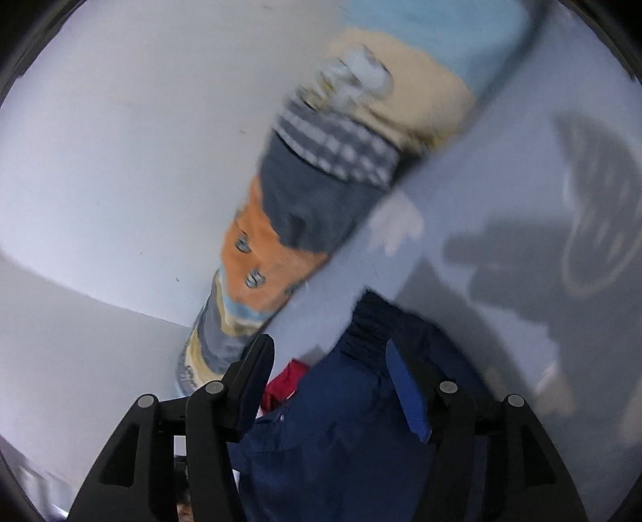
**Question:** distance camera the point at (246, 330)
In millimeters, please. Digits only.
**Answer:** 468

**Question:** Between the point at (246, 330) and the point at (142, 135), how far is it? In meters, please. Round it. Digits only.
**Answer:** 0.75

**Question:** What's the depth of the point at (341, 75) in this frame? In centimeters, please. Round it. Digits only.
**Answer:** 19

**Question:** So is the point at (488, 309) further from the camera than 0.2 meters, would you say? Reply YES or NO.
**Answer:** NO

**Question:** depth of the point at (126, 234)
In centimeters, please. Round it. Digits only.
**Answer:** 80

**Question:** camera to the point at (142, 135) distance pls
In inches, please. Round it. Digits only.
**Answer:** 22

